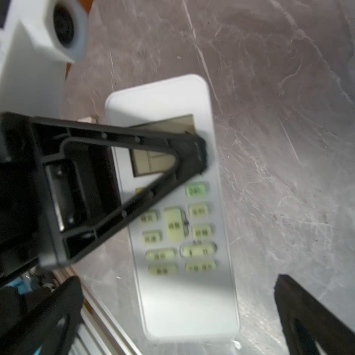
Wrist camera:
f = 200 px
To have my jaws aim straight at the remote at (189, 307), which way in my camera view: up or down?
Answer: down
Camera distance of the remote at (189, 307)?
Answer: about 11 cm
